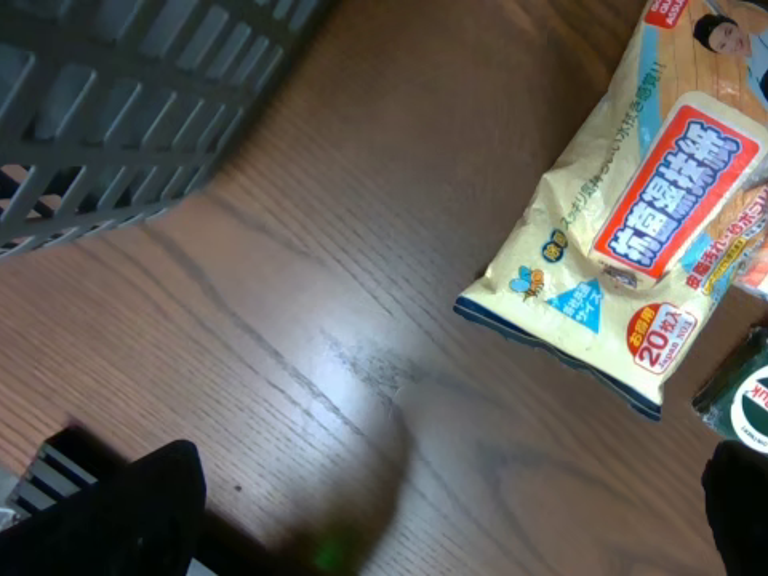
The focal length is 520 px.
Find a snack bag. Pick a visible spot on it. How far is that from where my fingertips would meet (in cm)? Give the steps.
Where the fingertips would meet: at (443, 473), depth: about 9.5 cm
Snack bag: at (730, 96), depth: about 23.9 cm
Forward = object depth - fingertip depth = 23.9 - 9.5 = 14.4 cm
Right of the fingertips: about 13.1 cm
Down from the fingertips: about -12.3 cm
Straight-line distance = sqrt(forward^2 + right^2 + down^2) = sqrt(14.4^2 + 13.1^2 + (-12.3)^2) = 23.0 cm
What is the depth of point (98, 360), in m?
0.351
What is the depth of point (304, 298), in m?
0.329
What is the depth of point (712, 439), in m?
0.322
